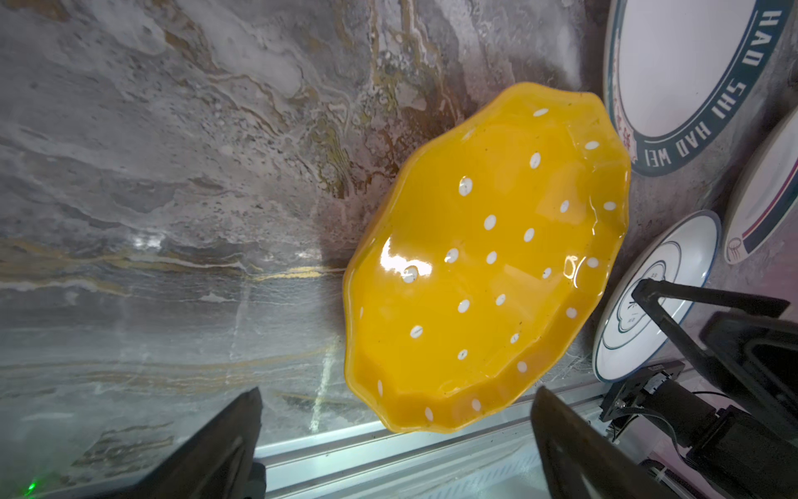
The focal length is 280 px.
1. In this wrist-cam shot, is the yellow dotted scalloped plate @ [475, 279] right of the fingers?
yes
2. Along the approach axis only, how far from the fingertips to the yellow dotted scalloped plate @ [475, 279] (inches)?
about 3.1 in
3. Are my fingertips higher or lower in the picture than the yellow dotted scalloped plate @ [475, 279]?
lower
